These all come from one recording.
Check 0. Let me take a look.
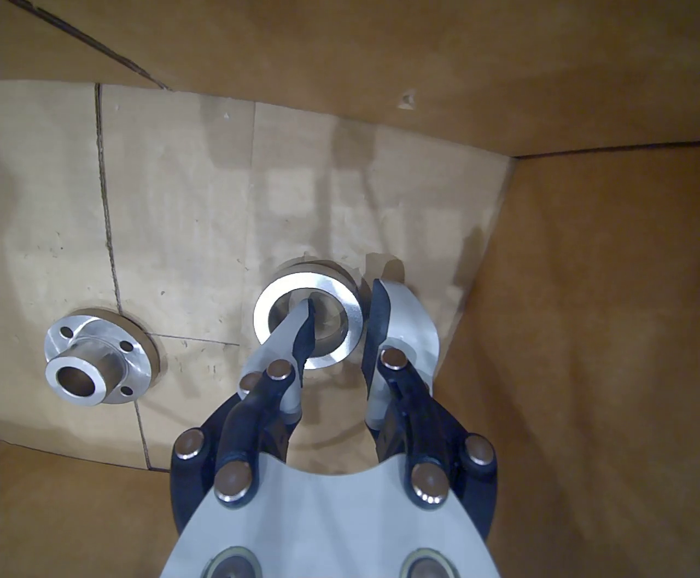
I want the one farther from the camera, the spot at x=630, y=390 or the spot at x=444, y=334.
the spot at x=444, y=334
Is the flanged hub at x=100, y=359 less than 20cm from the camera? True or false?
true
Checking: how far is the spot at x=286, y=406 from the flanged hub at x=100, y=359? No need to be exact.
11cm
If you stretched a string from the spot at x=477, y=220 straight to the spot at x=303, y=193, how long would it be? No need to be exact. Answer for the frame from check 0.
8cm
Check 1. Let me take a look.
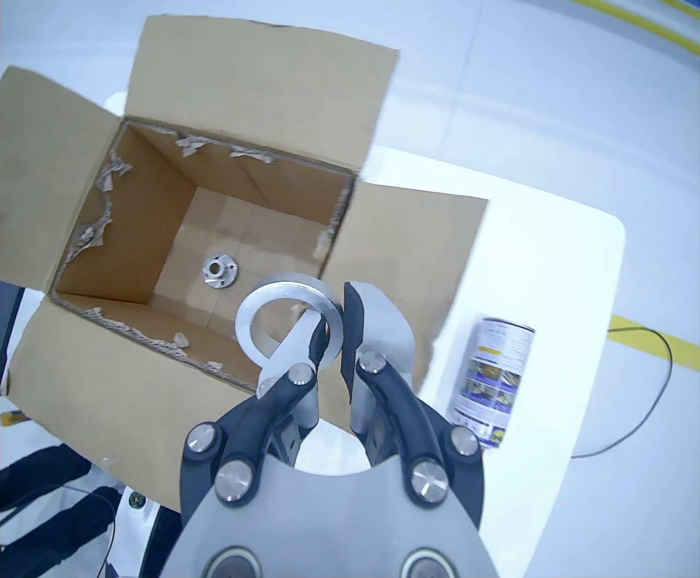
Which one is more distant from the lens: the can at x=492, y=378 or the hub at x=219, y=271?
the hub
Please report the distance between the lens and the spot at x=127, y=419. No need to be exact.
25cm
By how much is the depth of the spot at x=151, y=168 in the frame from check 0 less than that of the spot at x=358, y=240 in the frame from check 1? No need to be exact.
15cm
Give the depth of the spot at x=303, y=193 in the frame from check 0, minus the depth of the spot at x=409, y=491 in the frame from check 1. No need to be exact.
5cm
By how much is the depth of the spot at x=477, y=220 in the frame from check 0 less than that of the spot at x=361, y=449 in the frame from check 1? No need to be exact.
27cm
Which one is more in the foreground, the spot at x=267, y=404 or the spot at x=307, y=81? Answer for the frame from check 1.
the spot at x=267, y=404
